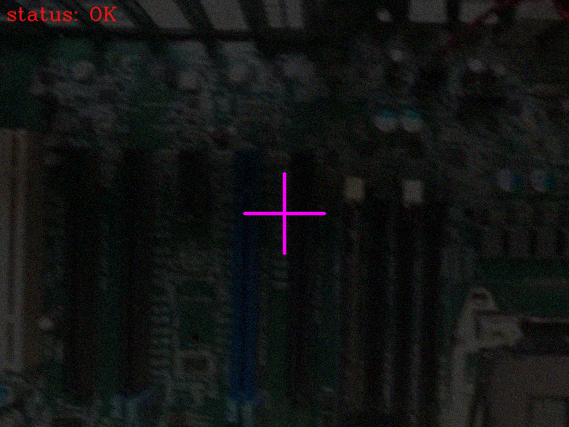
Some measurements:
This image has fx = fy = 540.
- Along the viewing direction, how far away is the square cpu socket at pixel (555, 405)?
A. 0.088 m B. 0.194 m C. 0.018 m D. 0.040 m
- B. 0.194 m
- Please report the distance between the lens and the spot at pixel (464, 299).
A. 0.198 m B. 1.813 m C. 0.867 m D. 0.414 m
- A. 0.198 m
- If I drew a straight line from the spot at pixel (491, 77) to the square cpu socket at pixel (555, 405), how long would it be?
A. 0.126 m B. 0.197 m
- A. 0.126 m
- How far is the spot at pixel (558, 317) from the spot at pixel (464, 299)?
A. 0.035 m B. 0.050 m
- A. 0.035 m
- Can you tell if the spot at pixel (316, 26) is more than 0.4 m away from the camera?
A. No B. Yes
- A. No
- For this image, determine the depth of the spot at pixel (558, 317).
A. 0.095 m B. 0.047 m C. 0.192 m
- C. 0.192 m
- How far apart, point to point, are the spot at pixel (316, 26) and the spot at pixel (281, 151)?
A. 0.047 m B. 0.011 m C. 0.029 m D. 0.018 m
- A. 0.047 m
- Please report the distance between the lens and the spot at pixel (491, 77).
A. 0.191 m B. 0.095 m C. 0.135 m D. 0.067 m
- A. 0.191 m
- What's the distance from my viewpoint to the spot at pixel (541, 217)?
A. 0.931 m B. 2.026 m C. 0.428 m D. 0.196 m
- D. 0.196 m
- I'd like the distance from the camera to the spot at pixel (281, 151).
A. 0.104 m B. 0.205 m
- B. 0.205 m
